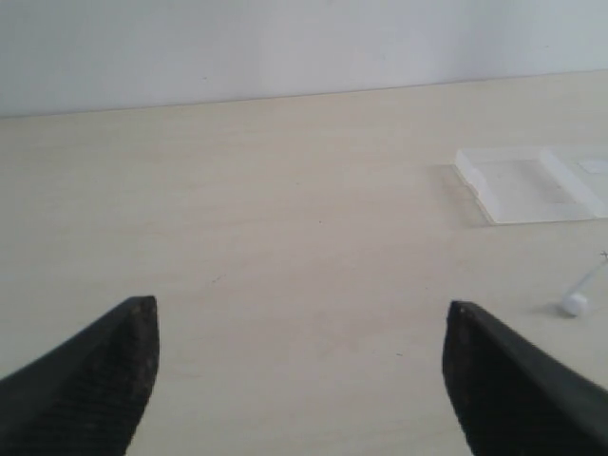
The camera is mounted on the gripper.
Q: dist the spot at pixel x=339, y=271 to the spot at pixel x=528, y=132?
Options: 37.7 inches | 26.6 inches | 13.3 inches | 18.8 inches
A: 13.3 inches
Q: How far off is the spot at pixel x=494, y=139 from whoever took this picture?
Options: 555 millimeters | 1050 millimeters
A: 555 millimeters
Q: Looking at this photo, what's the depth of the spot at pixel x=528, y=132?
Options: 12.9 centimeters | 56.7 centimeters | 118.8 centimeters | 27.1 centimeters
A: 56.7 centimeters
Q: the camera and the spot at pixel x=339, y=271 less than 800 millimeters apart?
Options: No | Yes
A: Yes
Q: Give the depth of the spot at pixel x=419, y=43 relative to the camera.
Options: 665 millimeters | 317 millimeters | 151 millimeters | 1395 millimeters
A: 665 millimeters
